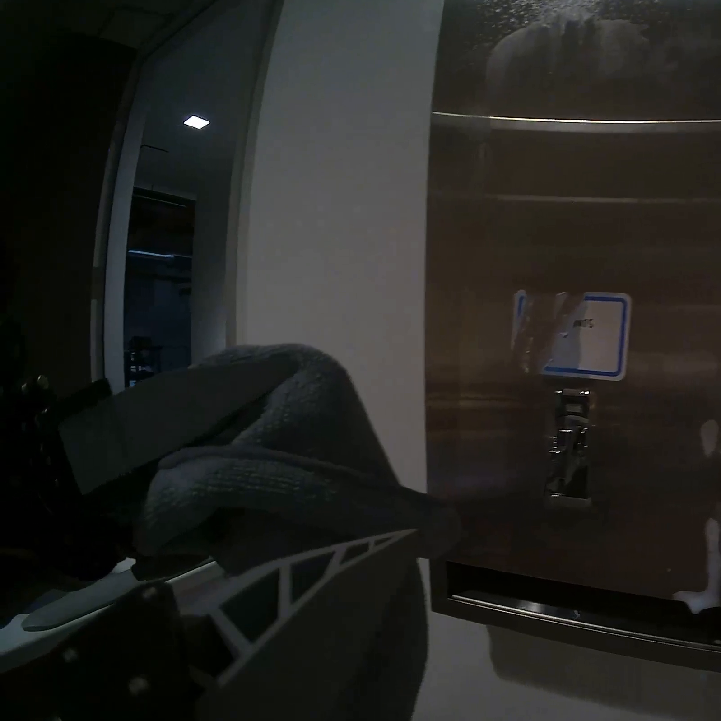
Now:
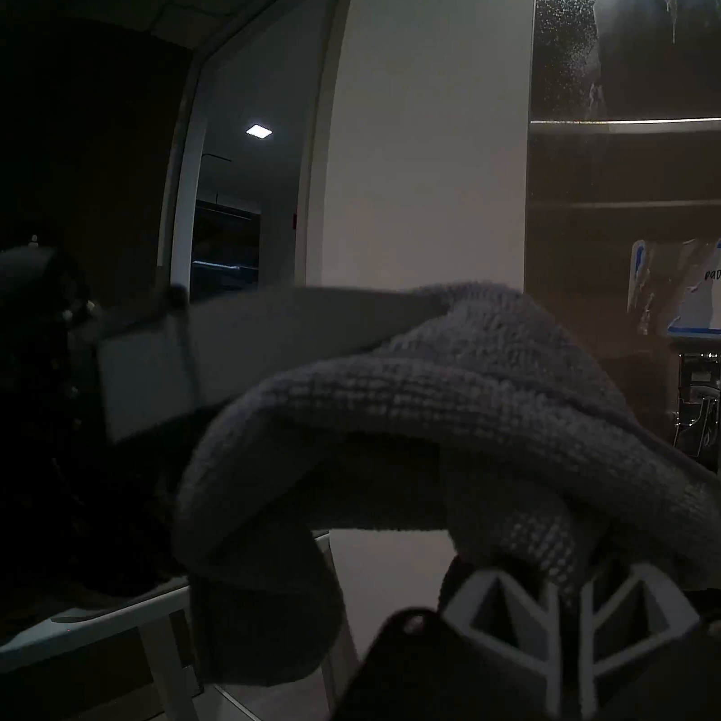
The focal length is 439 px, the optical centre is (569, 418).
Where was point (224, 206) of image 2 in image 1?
[160, 193]
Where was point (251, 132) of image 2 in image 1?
[188, 122]
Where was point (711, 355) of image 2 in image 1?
[582, 391]
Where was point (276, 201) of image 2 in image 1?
[210, 190]
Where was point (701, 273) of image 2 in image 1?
[570, 322]
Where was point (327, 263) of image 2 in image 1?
[252, 285]
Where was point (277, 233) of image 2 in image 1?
[212, 223]
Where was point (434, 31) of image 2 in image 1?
[351, 64]
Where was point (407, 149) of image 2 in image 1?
[325, 180]
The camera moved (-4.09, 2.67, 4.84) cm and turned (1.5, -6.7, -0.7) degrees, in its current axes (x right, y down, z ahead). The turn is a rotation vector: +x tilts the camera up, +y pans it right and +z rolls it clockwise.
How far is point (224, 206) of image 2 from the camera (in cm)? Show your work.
Match in image 1: (160, 193)
Lens distortion: too large to triangulate
Depth by eye ≈ 319.7 cm
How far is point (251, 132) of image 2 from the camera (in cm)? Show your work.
Match in image 1: (188, 122)
Lens distortion: too large to triangulate
Depth by eye ≈ 235.3 cm
